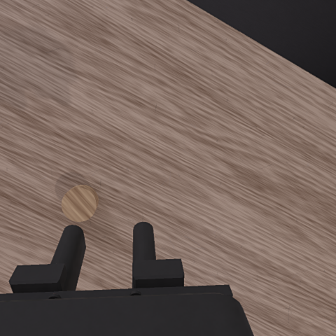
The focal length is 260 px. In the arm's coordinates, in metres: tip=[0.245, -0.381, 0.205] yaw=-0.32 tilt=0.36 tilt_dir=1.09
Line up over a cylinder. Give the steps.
Cylinder: at (80, 203)
Where the gripper would land: (117, 193)
Gap right in the image ≈ -0.040 m
Gap up in the image ≈ -0.004 m
Image right, in the arm's axes = (cos(yaw), sin(yaw)) = (cos(-0.32), sin(-0.32)) = (0.949, -0.315)
Image up, in the arm's axes = (-sin(yaw), cos(yaw)) = (0.315, 0.949)
Move = gap right × image right + gap up × image up = -0.040 × (0.949, -0.315) + (-0.004) × (0.315, 0.949) = (-0.039, 0.009) m
New position = tip + move = (0.245, -0.381) + (-0.039, 0.009) = (0.206, -0.372) m
Distance to move = √((-0.039)² + 0.009²) = 0.040 m
Lined up already (within 0.02 m)? 0.040 ≥ 0.02, so no
